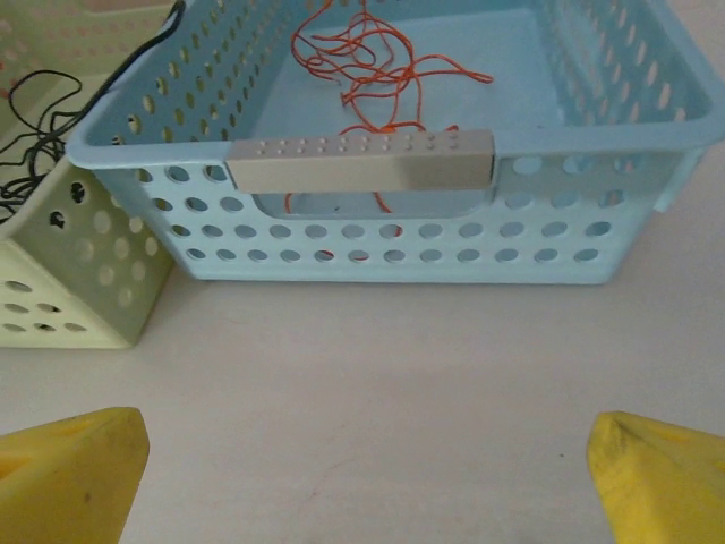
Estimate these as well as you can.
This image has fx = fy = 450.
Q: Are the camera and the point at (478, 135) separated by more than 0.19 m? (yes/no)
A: no
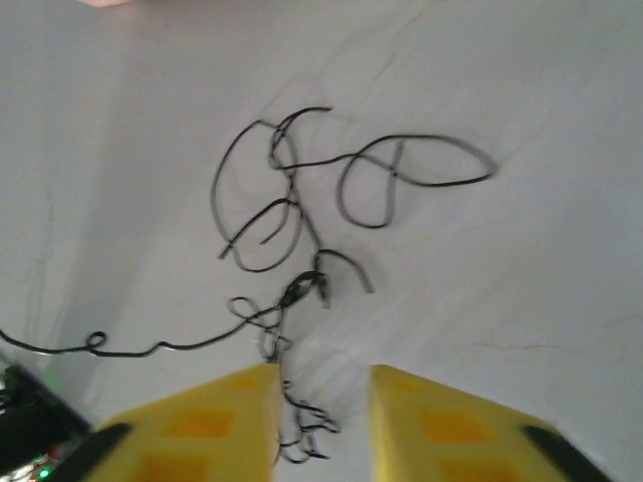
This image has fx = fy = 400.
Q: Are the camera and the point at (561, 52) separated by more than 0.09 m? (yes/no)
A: yes
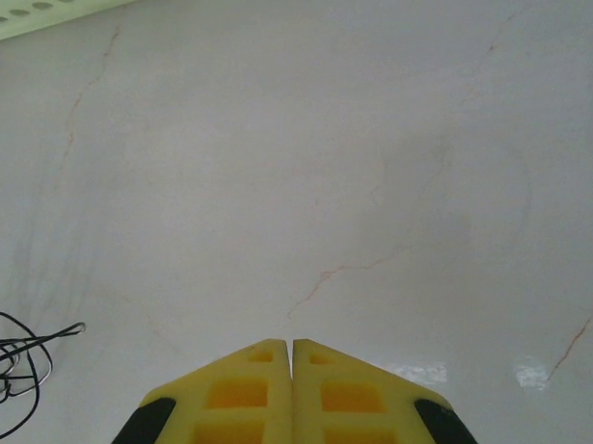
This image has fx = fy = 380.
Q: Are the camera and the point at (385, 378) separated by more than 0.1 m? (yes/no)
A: no
